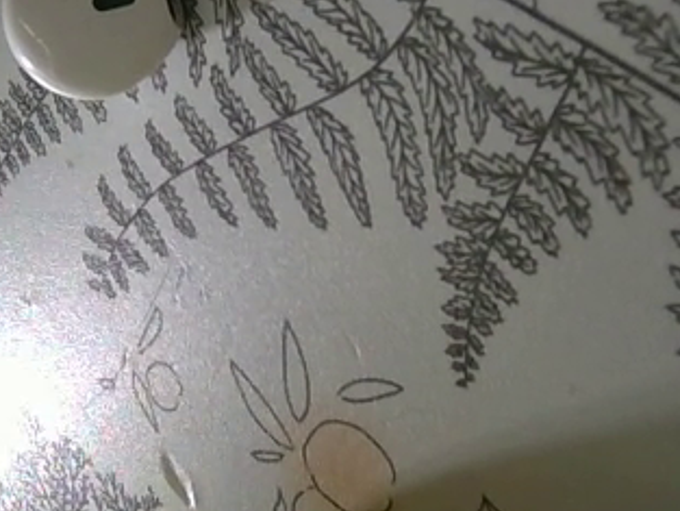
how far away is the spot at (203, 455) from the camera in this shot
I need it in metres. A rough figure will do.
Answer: It's roughly 0.10 m from the lens.
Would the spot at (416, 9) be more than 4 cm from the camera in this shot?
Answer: yes
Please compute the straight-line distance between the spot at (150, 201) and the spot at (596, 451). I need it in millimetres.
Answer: Best guess: 50 mm.
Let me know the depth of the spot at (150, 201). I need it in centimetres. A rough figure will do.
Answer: Somewhere near 9 cm.
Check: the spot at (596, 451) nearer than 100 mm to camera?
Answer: yes
